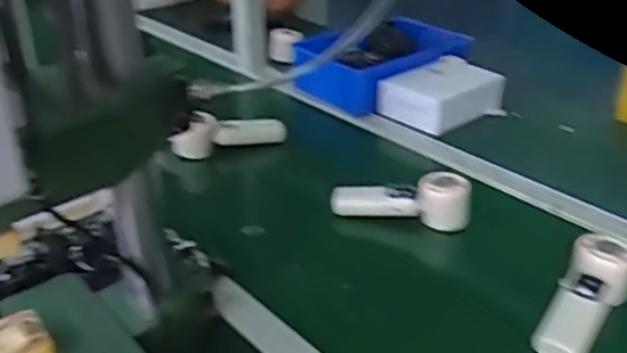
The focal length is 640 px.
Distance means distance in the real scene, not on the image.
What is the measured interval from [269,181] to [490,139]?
360 mm

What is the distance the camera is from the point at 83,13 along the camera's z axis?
0.465 metres

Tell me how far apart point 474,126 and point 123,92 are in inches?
27.76

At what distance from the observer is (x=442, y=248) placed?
839 millimetres

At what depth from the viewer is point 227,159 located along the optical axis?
99.9 cm

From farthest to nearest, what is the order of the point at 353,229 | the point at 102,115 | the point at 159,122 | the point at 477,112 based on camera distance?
the point at 477,112 > the point at 353,229 > the point at 159,122 > the point at 102,115

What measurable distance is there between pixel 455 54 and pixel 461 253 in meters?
0.428

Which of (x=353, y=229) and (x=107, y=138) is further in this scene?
(x=353, y=229)

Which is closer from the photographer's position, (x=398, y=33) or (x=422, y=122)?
(x=422, y=122)

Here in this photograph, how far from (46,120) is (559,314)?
0.495 meters

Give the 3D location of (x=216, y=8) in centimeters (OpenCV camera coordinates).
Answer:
(-27.7, -47.9, 183.2)

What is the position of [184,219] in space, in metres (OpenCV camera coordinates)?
(-0.205, 0.068, 1.019)

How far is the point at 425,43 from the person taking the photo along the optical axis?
1.130m

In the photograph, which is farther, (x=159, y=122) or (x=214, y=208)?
(x=214, y=208)

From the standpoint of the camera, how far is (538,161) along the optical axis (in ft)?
3.322

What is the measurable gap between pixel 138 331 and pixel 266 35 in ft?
2.656

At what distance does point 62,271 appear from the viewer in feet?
2.060

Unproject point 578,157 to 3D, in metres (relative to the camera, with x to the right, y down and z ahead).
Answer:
(0.419, -0.030, 1.017)

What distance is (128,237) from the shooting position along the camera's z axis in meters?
0.551

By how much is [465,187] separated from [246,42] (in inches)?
23.72

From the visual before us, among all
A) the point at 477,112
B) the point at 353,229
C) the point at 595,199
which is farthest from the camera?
the point at 477,112

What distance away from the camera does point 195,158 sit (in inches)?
38.45

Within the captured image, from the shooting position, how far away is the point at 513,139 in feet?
3.408
